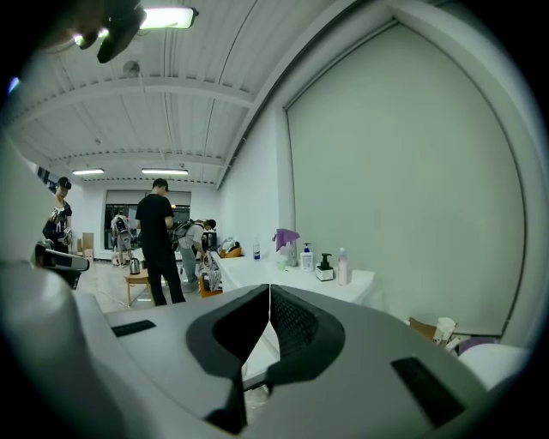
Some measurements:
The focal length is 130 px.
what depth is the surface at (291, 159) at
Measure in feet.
Close to 4.3 ft.
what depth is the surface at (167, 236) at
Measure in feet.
Close to 4.0 ft.
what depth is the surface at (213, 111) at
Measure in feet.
Close to 5.3 ft.
